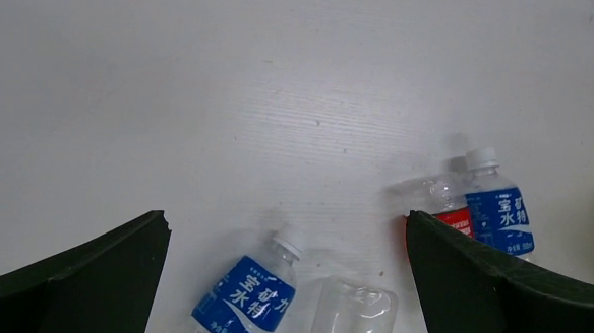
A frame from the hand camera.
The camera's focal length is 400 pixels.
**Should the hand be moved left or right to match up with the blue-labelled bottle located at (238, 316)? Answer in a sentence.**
For the blue-labelled bottle located at (238, 316), it's left.

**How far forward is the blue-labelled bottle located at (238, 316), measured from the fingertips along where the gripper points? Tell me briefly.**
Approx. 3.4 centimetres.

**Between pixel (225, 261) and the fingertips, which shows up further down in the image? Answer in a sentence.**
In the image, pixel (225, 261) appears further down.

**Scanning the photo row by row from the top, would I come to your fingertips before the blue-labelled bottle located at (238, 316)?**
Yes.

